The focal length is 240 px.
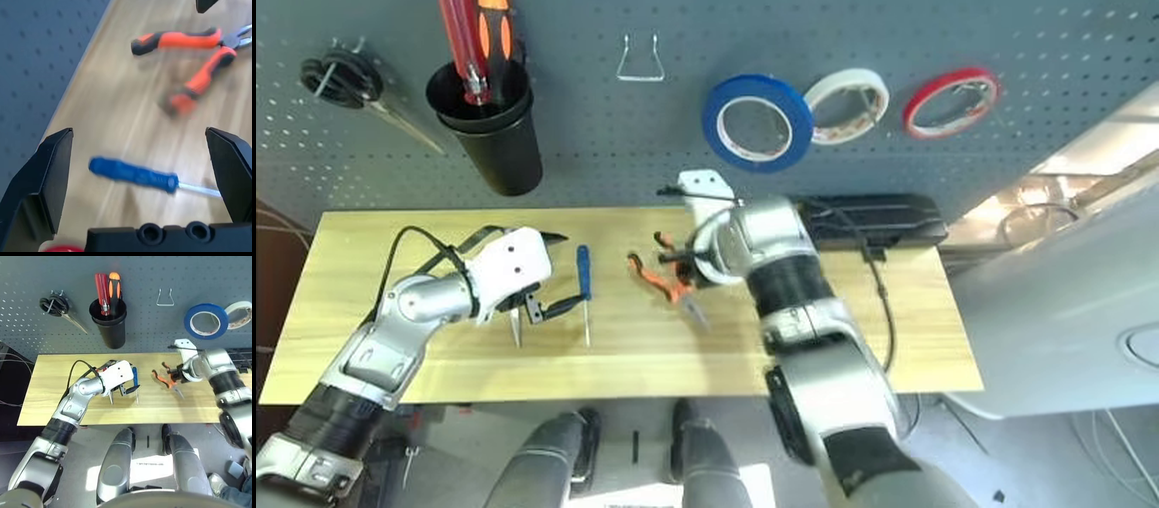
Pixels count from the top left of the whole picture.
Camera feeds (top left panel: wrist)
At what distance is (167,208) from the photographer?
0.699ft

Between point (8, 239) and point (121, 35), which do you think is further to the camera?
point (121, 35)

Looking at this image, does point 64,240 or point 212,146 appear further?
point 64,240

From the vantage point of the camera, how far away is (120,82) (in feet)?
0.90

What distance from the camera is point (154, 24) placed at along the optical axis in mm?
290

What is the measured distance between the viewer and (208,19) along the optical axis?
271 mm

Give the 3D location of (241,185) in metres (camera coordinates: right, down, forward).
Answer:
(0.045, 0.023, 0.091)

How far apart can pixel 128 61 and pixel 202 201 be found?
17.3 centimetres

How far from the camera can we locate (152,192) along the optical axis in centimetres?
22.2

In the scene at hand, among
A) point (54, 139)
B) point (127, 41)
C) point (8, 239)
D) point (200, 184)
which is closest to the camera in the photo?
point (8, 239)

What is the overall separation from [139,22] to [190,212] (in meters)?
0.23

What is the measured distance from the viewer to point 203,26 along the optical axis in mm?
270

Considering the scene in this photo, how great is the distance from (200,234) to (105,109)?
0.21 metres

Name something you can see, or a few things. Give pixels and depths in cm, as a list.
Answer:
- screwdriver [134,173]: 22.2 cm

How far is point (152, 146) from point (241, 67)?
0.12 metres

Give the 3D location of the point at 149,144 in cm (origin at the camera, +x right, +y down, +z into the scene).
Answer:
(2.4, 1.8, 23.9)

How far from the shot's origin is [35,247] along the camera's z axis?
0.283ft

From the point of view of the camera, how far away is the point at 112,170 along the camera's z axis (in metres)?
0.23
